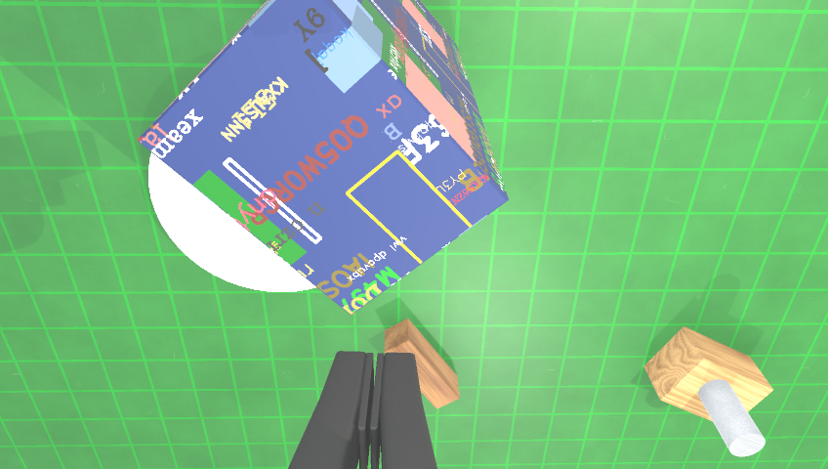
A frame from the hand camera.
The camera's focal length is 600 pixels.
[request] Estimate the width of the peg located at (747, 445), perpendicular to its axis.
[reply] 2.6 cm
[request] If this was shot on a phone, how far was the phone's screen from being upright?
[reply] 58°
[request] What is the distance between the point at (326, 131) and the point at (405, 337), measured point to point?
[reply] 30.8 cm
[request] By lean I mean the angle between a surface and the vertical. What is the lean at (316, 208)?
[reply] 90°
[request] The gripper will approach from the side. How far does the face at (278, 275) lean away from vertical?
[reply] 62°
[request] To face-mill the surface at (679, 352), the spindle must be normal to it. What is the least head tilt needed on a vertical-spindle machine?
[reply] 90°
